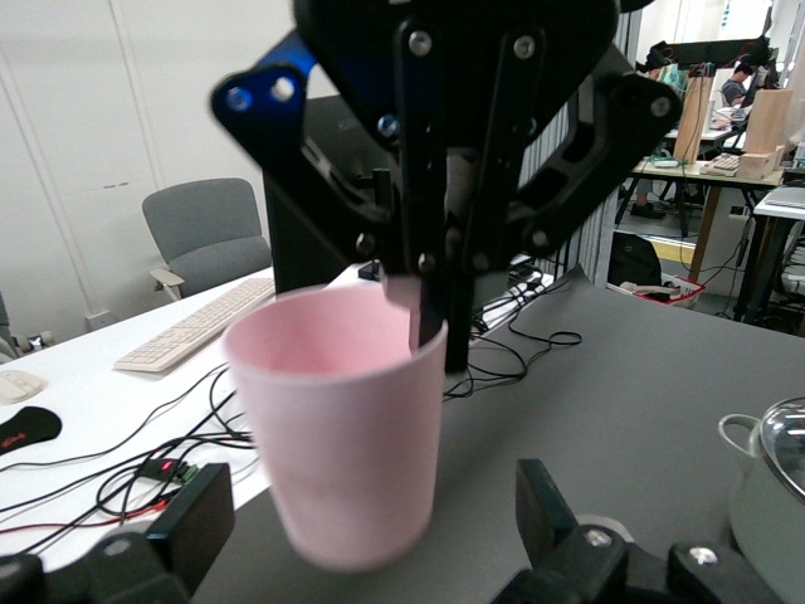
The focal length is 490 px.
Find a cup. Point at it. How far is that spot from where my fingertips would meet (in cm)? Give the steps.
Where the fingertips would meet: pixel (376, 491), depth: about 16.4 cm
Cup: pixel (342, 429), depth: about 16.1 cm
Forward = object depth - fingertip depth = 16.1 - 16.4 = -0.3 cm
Right of the fingertips: about -1.1 cm
Down from the fingertips: about -2.2 cm
Distance = sqrt(forward^2 + right^2 + down^2) = sqrt((-0.3)^2 + (-1.1)^2 + (-2.2)^2) = 2.5 cm
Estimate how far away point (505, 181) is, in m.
0.158
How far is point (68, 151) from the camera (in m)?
1.808
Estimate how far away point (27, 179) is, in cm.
173.0
